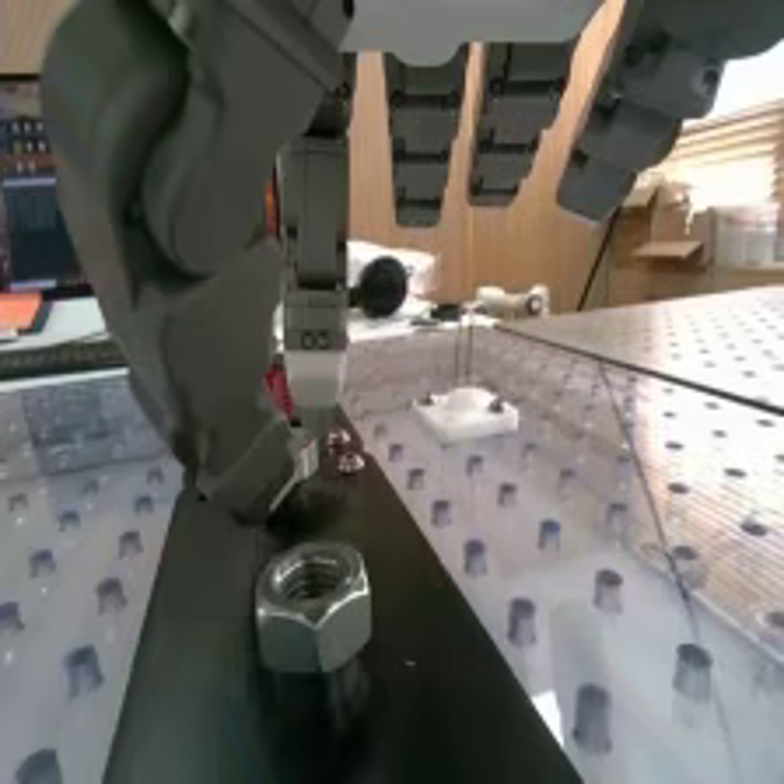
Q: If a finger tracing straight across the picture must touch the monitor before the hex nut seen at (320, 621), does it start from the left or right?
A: left
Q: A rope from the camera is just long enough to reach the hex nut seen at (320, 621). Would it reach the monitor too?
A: no
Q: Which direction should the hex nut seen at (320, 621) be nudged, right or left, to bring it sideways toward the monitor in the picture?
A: left
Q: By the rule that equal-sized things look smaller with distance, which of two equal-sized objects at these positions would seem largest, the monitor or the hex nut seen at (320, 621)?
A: the hex nut
